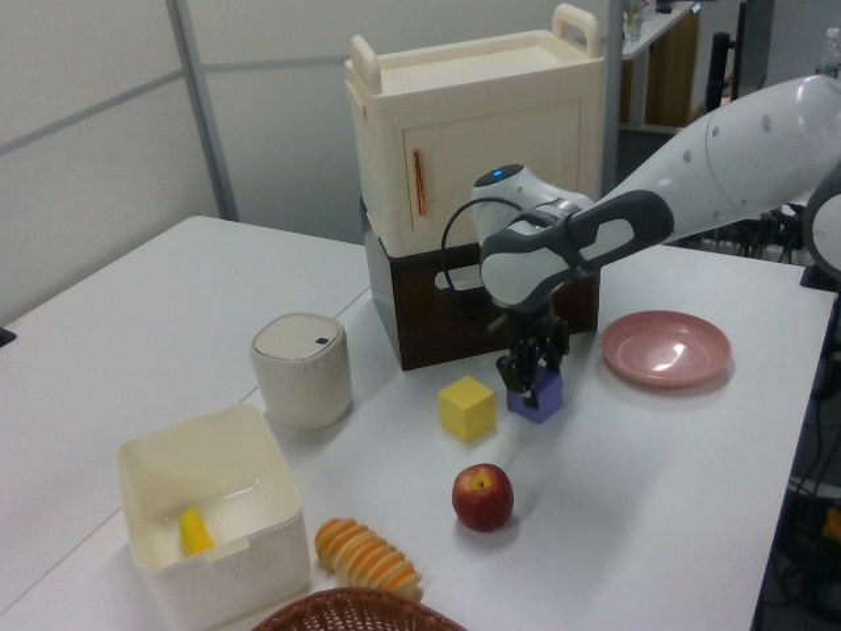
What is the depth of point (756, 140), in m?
0.706
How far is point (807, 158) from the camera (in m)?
0.685
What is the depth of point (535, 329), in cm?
108.7
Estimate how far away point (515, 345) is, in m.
1.109
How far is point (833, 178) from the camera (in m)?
0.631
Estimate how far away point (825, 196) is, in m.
0.630
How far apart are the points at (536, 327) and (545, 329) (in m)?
0.016
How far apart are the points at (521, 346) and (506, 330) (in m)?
0.029
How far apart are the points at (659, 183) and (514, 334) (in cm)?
37.2
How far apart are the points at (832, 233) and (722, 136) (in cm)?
15.4
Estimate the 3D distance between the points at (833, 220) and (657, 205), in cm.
18.2
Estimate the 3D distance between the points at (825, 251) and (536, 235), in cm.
31.2
